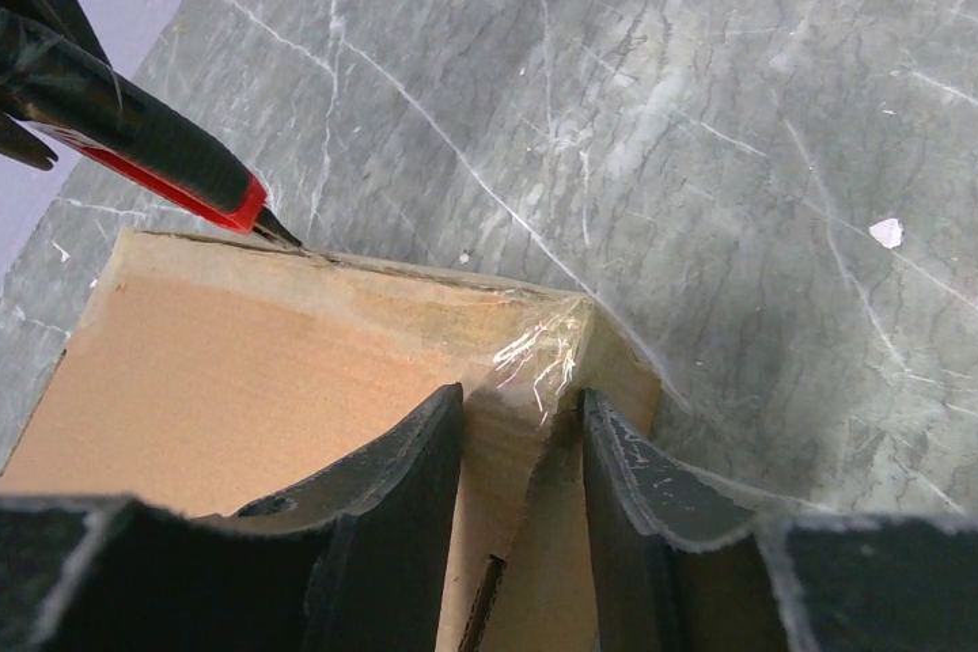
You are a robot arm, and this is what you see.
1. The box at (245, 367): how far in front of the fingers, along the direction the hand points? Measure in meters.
0.034 m
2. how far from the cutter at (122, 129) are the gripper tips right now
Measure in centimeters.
11.4 cm
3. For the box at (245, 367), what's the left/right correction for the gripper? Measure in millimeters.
Left by 98 mm
